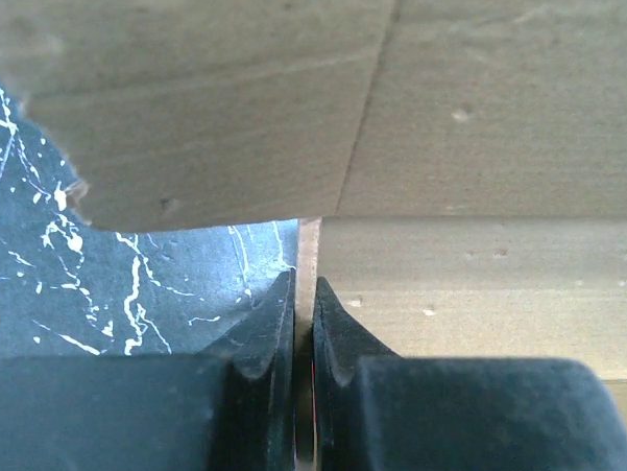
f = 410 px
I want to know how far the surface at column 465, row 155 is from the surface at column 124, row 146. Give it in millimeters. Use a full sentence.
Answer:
As the crow flies, the surface at column 465, row 155 to the surface at column 124, row 146 is 62 millimeters.
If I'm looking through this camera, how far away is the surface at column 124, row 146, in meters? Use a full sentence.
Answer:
The estimated depth of the surface at column 124, row 146 from the camera is 0.067 meters.
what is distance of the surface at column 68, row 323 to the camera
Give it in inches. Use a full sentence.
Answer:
The surface at column 68, row 323 is at a depth of 6.8 inches.
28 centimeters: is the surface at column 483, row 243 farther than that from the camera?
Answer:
no
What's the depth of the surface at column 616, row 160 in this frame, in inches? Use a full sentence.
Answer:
In this image, the depth of the surface at column 616, row 160 is roughly 3.3 inches.
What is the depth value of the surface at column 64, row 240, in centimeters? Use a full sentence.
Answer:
Along the camera's viewing axis, the surface at column 64, row 240 is 18.0 centimeters out.
